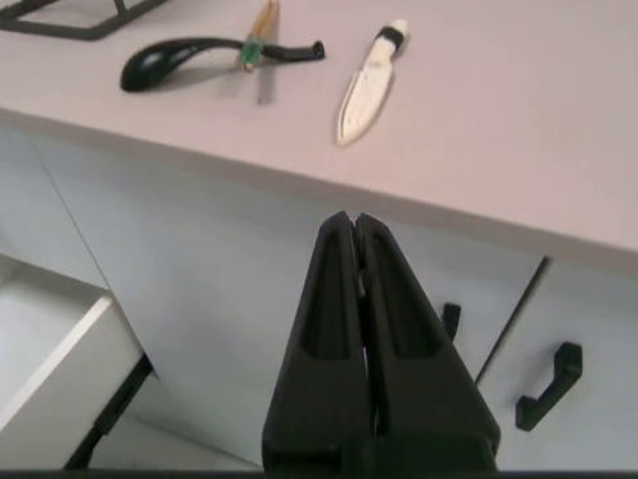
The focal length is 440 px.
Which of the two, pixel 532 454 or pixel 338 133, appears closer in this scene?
pixel 338 133

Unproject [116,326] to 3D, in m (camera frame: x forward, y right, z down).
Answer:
(0.532, -0.248, 0.107)

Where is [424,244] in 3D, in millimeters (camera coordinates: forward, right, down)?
(270, 66, 3)

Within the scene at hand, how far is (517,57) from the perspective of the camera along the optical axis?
1.112 ft

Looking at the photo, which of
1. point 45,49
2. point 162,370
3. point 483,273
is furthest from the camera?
point 162,370

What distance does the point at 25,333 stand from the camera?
2.059 ft

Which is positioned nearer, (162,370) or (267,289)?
(267,289)

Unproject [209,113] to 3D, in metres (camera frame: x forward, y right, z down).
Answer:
(0.295, -0.074, -0.085)

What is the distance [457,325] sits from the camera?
0.312 m

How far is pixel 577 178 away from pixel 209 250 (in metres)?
0.266

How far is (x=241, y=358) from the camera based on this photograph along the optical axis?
0.485m

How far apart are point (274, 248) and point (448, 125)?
0.148 meters

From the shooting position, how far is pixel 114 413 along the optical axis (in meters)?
0.565

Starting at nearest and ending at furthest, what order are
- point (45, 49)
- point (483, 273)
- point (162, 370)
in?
point (483, 273), point (45, 49), point (162, 370)

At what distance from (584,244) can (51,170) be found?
379 millimetres

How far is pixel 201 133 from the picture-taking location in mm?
279

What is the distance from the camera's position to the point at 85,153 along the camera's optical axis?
31.8cm

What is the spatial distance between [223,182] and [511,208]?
179mm

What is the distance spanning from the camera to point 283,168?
255 mm

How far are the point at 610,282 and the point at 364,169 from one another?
0.156m

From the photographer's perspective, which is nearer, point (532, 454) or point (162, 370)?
point (532, 454)

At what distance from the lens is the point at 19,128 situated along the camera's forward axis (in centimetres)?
30.8

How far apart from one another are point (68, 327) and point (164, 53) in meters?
0.483
